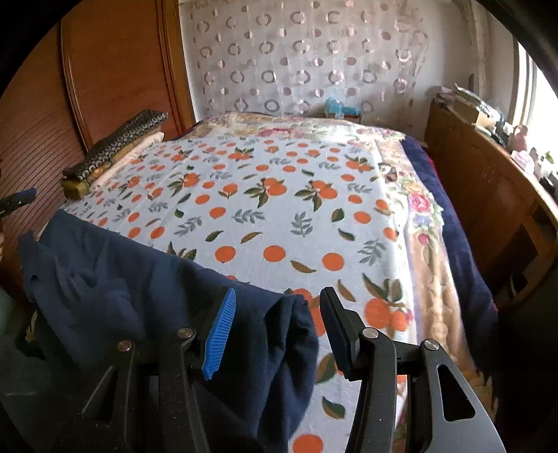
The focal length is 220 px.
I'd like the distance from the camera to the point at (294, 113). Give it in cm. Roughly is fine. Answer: 180 cm
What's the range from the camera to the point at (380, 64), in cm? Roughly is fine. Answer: 126 cm
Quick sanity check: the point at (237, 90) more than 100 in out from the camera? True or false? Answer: False
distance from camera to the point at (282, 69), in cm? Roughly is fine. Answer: 153 cm
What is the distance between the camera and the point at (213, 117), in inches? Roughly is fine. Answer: 50 in
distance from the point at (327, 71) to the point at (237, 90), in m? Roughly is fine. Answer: 0.87 m
